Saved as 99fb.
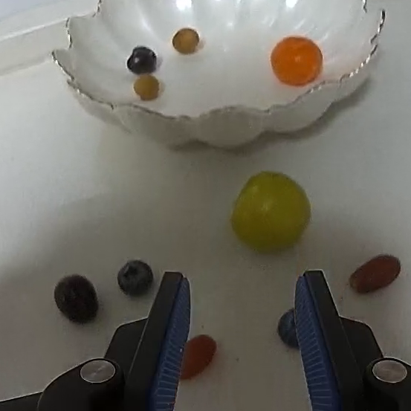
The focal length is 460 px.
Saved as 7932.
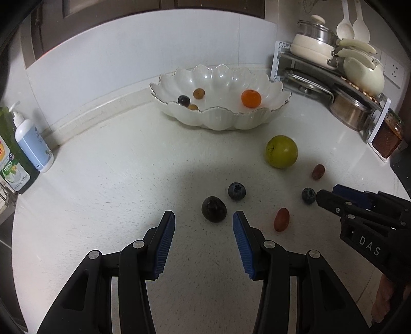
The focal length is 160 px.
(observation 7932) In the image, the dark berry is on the right.
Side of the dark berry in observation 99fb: left.
